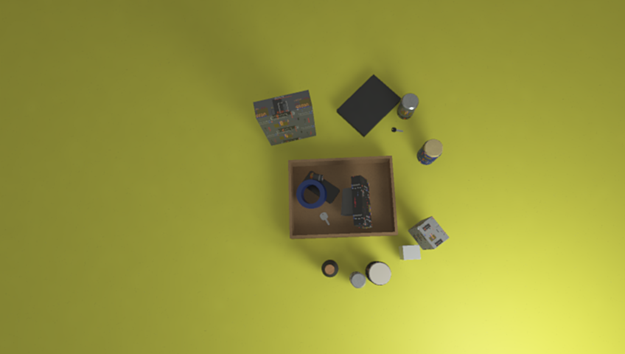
Q: Is the distance from the camera to the jar seen at column 378, row 273 smaller than the distance from the camera to point column 306, row 169? Yes or no?
A: yes
Q: From this vantage point, how far off is the can seen at column 357, row 279 (m)? Digits only.
A: 1.32
Q: In this picture, how far from the camera is the box seen at column 410, row 252 (m)? Digits only.
A: 1.37
